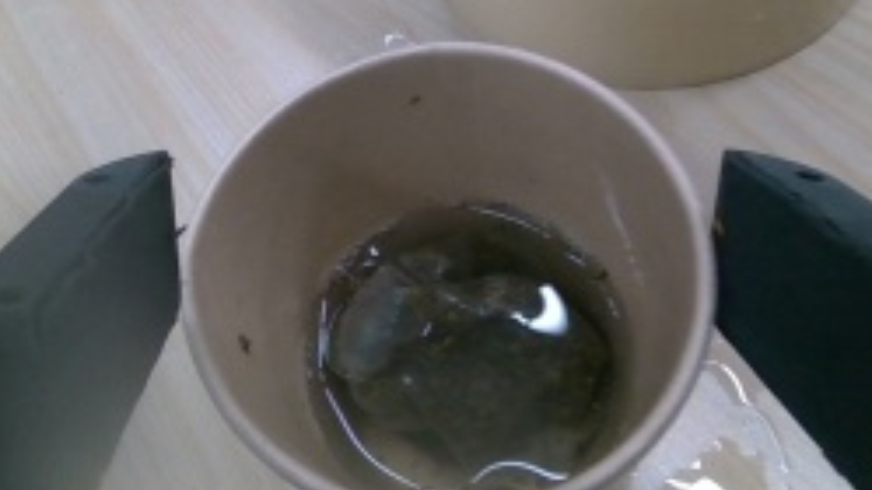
(1) Estimate the cup near column 453, row 124's real width, not how big it looks in the image.
A) 1.7 inches B) 2.8 inches
Solution: B) 2.8 inches
